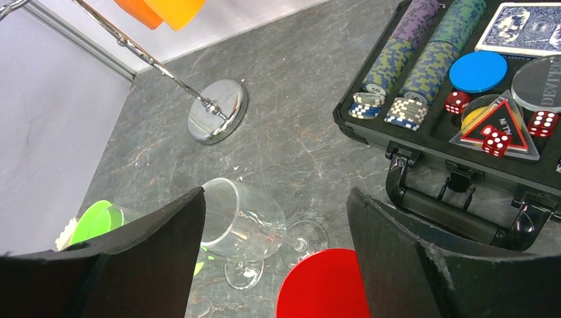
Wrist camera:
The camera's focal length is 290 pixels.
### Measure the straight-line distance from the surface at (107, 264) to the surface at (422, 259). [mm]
75 mm

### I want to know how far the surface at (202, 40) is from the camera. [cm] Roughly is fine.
74 cm

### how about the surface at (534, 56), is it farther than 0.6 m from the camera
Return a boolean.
False

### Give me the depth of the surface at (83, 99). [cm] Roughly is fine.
82 cm

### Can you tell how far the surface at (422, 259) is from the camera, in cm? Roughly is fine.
7 cm

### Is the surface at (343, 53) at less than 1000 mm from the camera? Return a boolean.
True

